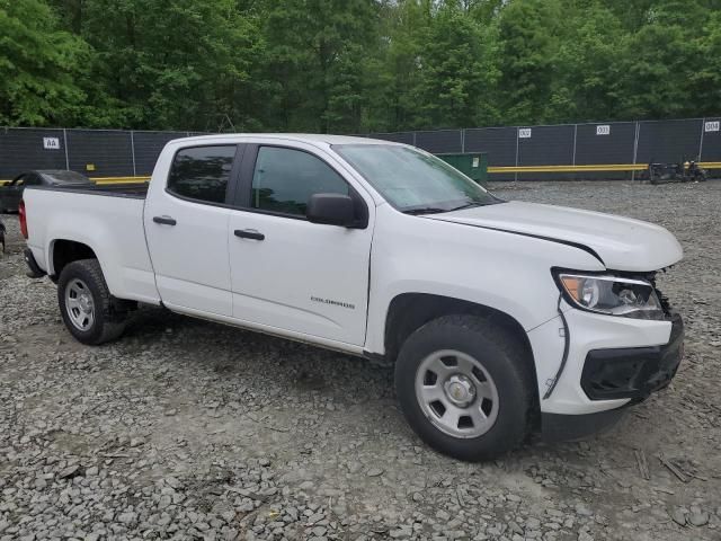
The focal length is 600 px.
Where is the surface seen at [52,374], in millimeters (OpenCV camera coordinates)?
(-2481, 839, 4816)

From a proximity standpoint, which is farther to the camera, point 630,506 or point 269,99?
point 269,99

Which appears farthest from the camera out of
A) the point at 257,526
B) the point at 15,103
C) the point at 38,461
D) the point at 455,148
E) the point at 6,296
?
the point at 455,148

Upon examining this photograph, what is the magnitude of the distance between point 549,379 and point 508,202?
73.4 inches

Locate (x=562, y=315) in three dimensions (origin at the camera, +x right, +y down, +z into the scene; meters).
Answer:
(1.01, 0.22, 2.98)

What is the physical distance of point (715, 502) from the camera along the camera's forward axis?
3.05m

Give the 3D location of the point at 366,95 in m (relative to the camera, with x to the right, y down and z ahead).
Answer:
(0.35, -9.87, 33.72)

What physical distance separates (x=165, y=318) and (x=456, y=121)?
28.2 meters

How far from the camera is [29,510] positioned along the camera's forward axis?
3.05 meters

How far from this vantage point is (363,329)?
3.70 meters

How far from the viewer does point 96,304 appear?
521cm

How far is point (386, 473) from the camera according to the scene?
3355 millimetres

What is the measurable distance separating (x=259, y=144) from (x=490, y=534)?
2.97 metres

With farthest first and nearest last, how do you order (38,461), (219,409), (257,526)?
1. (219,409)
2. (38,461)
3. (257,526)

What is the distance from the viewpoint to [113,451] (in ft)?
11.9

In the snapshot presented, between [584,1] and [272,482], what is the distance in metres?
42.7

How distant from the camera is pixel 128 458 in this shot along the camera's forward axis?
3539mm

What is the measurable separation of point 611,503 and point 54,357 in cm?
448

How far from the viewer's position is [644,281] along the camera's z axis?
3.09 metres

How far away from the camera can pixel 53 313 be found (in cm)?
655

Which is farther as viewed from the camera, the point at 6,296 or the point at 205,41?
the point at 205,41

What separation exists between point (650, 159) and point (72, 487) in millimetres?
24586

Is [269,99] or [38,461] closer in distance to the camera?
[38,461]
